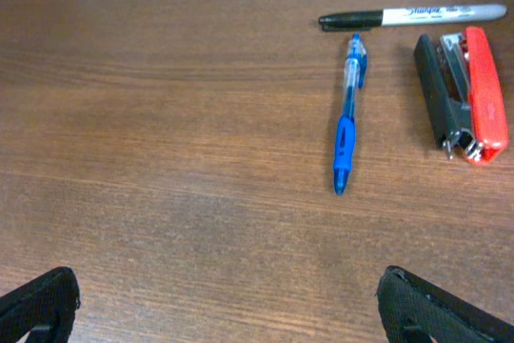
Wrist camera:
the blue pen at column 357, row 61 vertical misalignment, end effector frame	Up 45 mm.
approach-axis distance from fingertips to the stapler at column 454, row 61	149 mm.
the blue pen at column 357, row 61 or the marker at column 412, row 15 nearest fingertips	The blue pen.
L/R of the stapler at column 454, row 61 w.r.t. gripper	Right.
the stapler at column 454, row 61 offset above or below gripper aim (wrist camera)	Up 49 mm.
